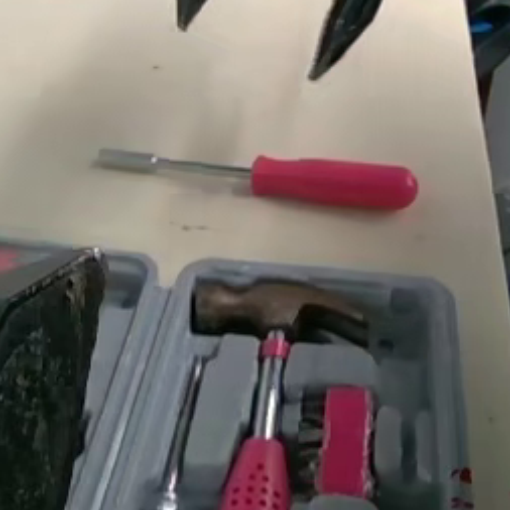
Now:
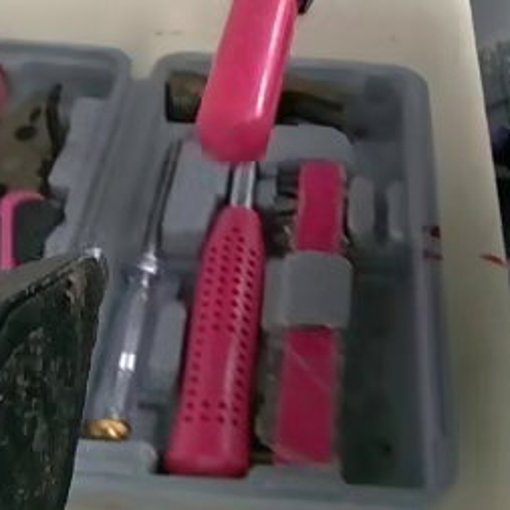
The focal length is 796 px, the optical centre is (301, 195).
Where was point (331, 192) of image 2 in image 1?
[357, 423]
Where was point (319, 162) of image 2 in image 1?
[345, 387]
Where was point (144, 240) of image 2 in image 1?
[164, 474]
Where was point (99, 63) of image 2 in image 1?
[126, 267]
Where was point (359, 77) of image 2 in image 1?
[385, 289]
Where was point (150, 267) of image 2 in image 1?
[169, 507]
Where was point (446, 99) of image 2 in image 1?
[473, 308]
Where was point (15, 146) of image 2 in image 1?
hidden
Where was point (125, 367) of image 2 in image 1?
out of view
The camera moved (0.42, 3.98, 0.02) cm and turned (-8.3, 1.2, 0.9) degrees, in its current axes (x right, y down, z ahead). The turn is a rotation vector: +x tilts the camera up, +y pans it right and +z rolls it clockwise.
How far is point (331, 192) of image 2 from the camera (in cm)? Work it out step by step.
Same point in image 1: (357, 423)
Lens distortion: small
Corrected for the turn = (357, 423) rotated by (8.3, -1.2, -0.9) degrees = (341, 301)
Shift in y = 301 − 192 = 109 px
Pixels from centre = 301 − 195 = 106 px
Depth = (focal length × move down − pixels from centre × move ahead) ÷ shift = (796 × 3.98 − 106 × 0.02) ÷ 109 = (3168.08 − 2.12) ÷ 109 = 3165.96 ÷ 109 = 29.0 cm
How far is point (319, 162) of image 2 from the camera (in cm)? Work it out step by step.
Same point in image 1: (345, 387)
Lens distortion: small
Corrected for the turn = (345, 387) rotated by (8.3, -1.2, -0.9) degrees = (329, 268)
Shift in y = 268 − 162 = 106 px
Pixels from centre = 268 − 195 = 73 px
Depth = (focal length × move down − pixels from centre × move ahead) ÷ shift = (796 × 3.98 − 73 × 0.02) ÷ 106 = (3168.08 − 1.46) ÷ 106 = 3166.62 ÷ 106 = 29.9 cm
